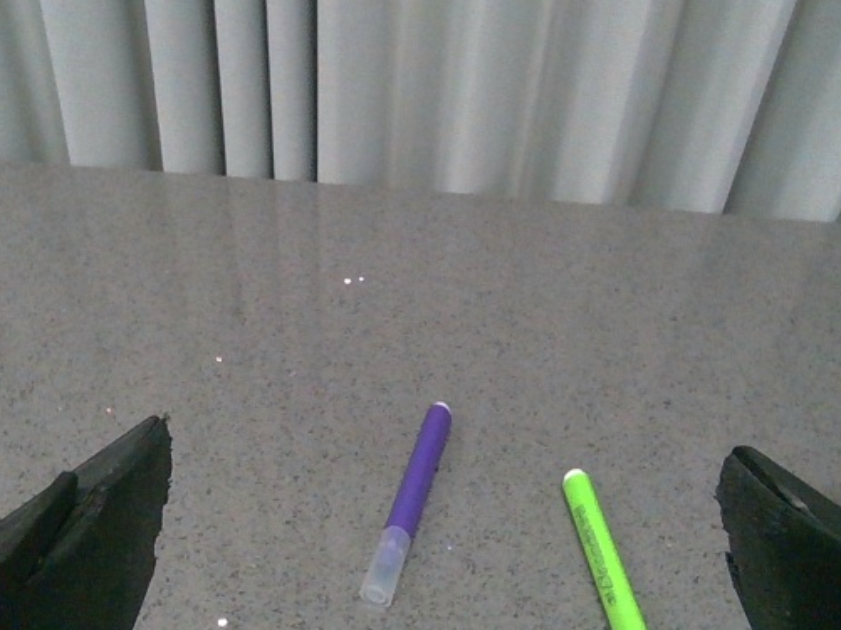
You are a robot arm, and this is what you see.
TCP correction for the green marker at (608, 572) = right by 10.1 centimeters, down by 20.4 centimeters
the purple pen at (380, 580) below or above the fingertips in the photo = below
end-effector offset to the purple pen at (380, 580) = left by 0.9 centimeters, down by 20.8 centimeters, forward by 13.5 centimeters
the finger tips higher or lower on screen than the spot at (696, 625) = higher
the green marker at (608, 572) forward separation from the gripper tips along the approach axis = 13.6 centimeters
